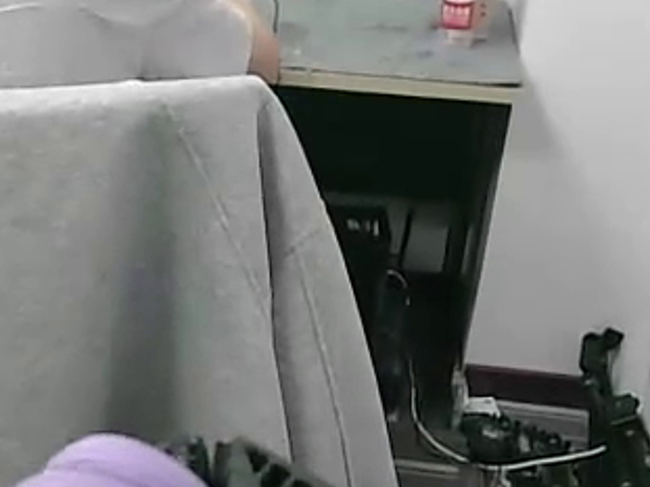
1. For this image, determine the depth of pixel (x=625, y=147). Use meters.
roughly 1.68 m
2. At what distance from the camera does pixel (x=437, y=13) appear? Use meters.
roughly 1.94 m
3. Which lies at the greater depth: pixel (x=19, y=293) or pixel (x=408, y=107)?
pixel (x=408, y=107)
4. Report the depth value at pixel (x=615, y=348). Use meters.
roughly 1.75 m
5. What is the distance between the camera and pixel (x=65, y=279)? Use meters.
roughly 0.64 m
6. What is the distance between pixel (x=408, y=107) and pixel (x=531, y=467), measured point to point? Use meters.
roughly 0.71 m
